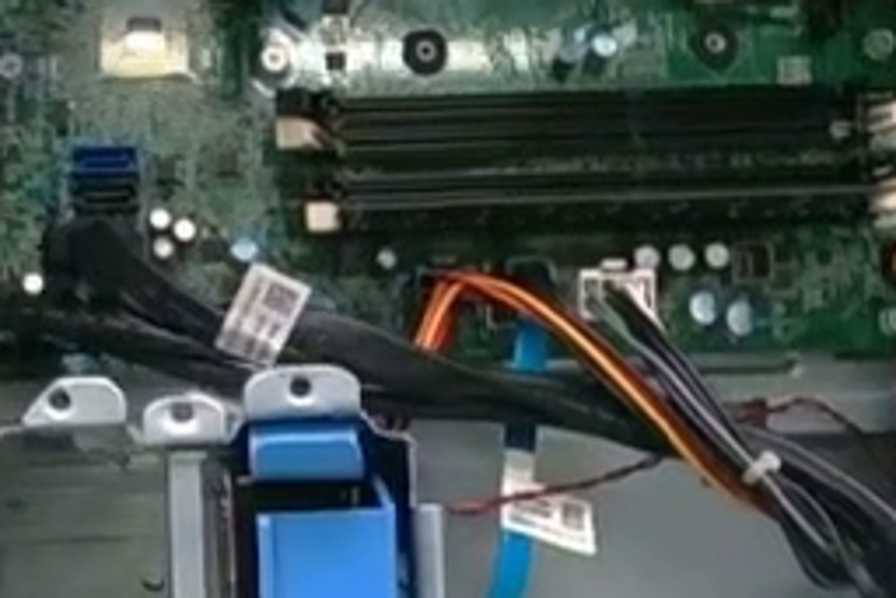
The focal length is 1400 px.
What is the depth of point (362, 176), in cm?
34.3
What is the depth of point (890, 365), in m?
0.363
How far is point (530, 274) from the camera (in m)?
0.326
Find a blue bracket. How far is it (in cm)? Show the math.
Position in the image: (327, 557)
Endpoints: (261, 560), (397, 550)
Apparent span = √((397 − 261)² + (560 − 550)²) = 136 px
Physical span ≈ 2.1 cm
Depth = focal length × physical span / apparent span = 1400 × 2.1 / 136 = 21.6 cm
